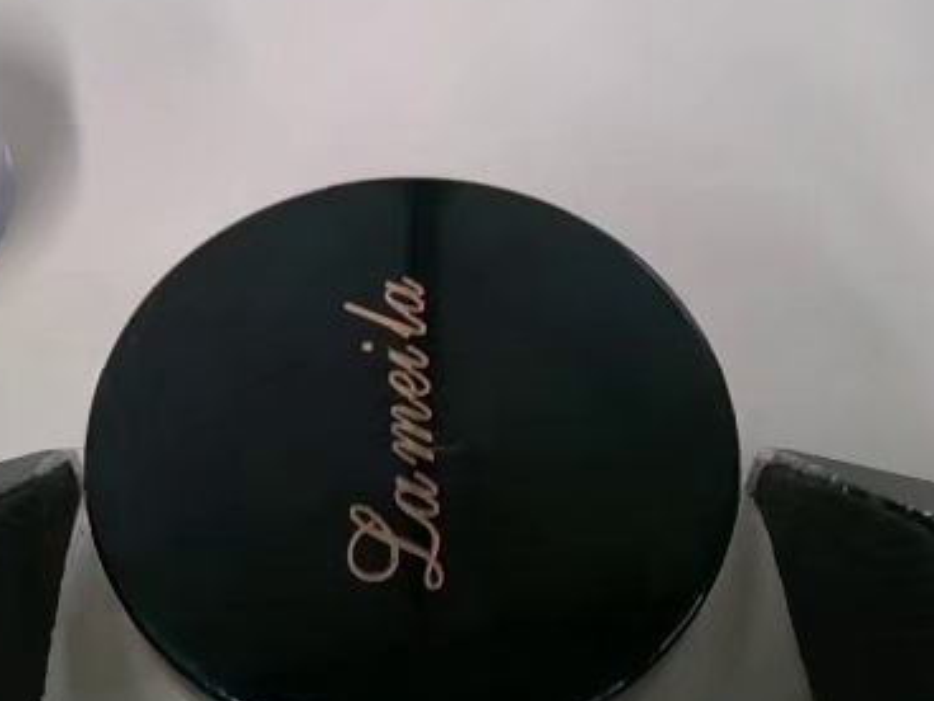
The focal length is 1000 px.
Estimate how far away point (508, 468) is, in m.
0.079
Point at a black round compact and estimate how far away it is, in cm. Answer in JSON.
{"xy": [414, 448], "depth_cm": 8.0}
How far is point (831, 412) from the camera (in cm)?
10.6
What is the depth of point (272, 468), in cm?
8.0
